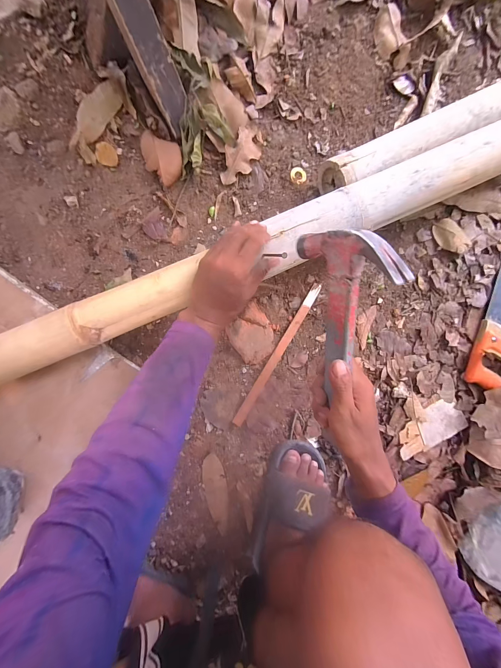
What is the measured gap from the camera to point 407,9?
53.1cm

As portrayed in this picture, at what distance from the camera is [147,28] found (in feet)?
1.278

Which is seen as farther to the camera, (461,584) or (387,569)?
(461,584)

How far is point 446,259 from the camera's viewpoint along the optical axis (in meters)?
0.546

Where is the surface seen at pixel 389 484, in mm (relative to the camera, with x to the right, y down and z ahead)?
(160, 173, 312)

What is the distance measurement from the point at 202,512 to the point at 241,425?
18.6 centimetres

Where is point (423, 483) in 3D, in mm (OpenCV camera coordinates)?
(341, 294, 537)

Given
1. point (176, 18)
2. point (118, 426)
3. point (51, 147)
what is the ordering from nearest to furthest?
point (118, 426) < point (176, 18) < point (51, 147)

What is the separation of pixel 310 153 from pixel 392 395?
0.494m

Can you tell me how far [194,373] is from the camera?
0.352m

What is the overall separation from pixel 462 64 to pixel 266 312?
63.3 centimetres

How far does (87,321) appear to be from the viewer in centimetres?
38.7

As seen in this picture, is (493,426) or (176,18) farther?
(493,426)

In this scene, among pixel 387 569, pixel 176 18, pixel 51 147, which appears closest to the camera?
pixel 387 569

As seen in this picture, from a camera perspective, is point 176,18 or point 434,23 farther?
point 434,23

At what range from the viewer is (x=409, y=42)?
1.689ft

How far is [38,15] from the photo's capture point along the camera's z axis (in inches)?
18.25

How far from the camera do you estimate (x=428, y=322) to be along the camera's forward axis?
54.2cm

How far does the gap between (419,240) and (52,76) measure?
73.0 centimetres

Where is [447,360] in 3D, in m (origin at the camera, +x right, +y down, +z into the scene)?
(0.395, 0.053, 0.545)

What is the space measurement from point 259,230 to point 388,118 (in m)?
0.420

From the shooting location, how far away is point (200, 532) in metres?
0.524

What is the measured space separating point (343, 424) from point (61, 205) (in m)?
0.582
